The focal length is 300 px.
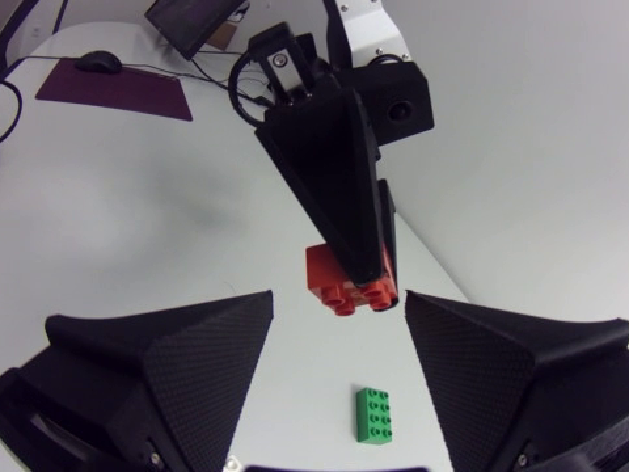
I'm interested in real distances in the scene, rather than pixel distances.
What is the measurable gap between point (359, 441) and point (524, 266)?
0.544 meters

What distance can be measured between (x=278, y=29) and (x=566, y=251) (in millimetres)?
685

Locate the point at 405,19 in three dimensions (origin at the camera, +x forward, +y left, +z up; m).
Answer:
(0.744, -0.278, 0.701)

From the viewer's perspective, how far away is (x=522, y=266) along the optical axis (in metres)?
0.558

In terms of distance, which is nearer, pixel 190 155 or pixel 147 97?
pixel 190 155

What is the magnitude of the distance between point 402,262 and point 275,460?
474 millimetres

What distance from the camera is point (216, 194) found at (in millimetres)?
431

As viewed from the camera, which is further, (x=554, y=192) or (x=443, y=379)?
(x=554, y=192)

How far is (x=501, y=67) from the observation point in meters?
0.552

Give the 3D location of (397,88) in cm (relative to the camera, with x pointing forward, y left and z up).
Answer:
(16.3, -5.0, 9.1)

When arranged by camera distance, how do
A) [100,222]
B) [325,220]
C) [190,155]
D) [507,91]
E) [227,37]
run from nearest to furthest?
[325,220] → [100,222] → [190,155] → [507,91] → [227,37]

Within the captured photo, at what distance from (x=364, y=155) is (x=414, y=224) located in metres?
0.701

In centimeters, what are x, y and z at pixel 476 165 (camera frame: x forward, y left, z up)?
(63.5, -39.1, 16.9)

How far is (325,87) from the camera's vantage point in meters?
0.126

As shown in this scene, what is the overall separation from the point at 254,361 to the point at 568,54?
0.834m

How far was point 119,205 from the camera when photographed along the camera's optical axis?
307 mm

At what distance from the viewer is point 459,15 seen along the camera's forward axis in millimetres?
610

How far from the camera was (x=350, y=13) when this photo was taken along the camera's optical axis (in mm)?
184

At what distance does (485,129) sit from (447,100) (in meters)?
0.138

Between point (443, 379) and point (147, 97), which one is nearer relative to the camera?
point (443, 379)

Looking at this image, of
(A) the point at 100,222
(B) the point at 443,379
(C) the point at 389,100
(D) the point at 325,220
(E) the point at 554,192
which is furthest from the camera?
(E) the point at 554,192

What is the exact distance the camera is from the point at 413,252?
0.665 meters

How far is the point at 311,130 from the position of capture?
0.421 feet
